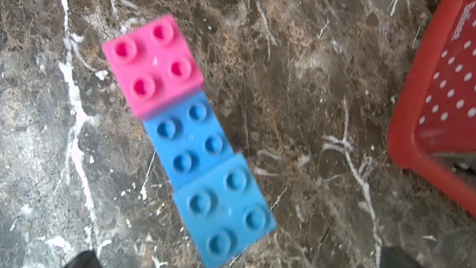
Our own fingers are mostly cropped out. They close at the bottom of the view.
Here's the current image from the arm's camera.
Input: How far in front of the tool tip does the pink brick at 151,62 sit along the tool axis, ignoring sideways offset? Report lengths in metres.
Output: 0.050
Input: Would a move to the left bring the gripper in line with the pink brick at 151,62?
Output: Yes
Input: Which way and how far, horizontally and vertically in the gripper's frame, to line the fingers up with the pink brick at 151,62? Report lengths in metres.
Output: 0.037 left / 0.048 up
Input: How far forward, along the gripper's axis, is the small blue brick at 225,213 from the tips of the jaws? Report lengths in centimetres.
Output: 2.0
